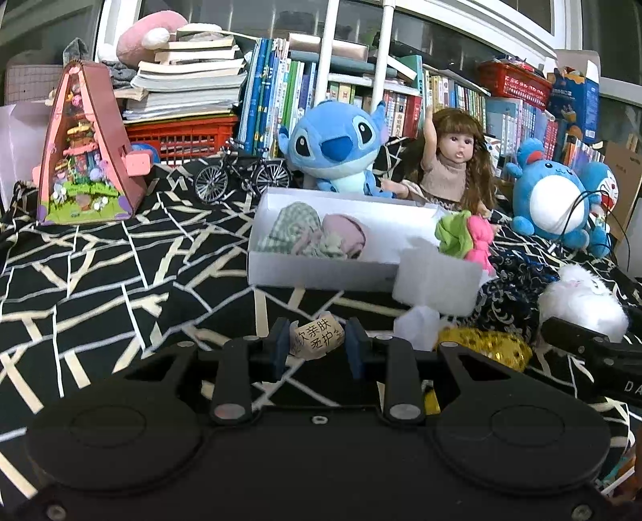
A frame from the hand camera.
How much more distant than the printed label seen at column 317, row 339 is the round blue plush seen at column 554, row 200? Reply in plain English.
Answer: Taking the printed label seen at column 317, row 339 as the reference, the round blue plush seen at column 554, row 200 is farther away by 346 mm.
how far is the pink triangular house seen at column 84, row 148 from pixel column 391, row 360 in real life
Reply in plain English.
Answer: The distance of pixel column 391, row 360 from the pink triangular house seen at column 84, row 148 is about 463 mm.
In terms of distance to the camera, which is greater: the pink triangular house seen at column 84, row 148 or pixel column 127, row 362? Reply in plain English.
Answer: Of the pink triangular house seen at column 84, row 148 and pixel column 127, row 362, the one sitting further away is the pink triangular house seen at column 84, row 148.
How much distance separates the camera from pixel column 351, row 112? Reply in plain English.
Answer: Pixel column 351, row 112 has a depth from the camera of 419 mm.
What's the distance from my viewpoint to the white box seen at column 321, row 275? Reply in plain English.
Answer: The camera depth at the white box seen at column 321, row 275 is 275 mm.
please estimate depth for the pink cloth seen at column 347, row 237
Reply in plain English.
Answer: In camera coordinates, the pink cloth seen at column 347, row 237 has a depth of 312 mm.
